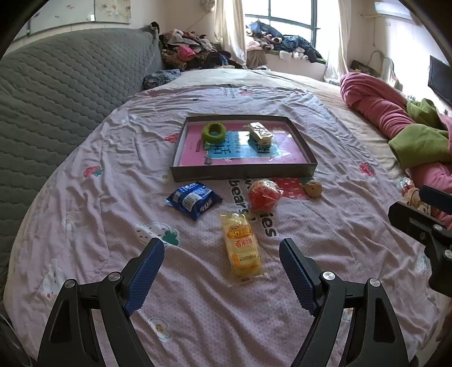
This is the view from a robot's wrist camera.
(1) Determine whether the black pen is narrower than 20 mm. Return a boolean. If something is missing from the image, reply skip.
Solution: skip
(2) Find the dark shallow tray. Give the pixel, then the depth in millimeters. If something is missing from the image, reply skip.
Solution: (243, 171), 336 mm
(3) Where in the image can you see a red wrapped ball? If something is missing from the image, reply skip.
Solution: (264, 195)
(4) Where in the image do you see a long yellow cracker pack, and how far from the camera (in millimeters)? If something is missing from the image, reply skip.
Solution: (243, 248), 208 mm
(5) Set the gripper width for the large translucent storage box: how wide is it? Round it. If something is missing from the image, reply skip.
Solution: skip
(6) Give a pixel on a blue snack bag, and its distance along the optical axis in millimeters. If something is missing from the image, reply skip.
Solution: (193, 200), 278 mm
